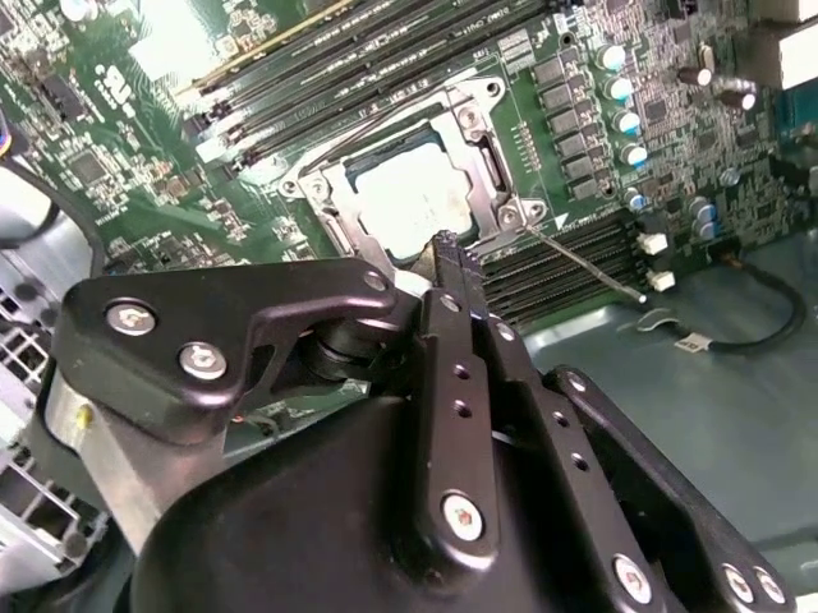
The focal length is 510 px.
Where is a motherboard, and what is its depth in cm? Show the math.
Pixel: (223, 133)
Edges: (27, 162), (773, 162)
Apparent size = 773 - 27 = 746 px
Actual size: about 32.0 cm
Depth = focal length * actual size / apparent size = 510 * 32.0 / 746 = 21.9 cm
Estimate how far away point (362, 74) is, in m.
0.195
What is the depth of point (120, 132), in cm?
20.8
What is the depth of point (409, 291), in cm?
12.7
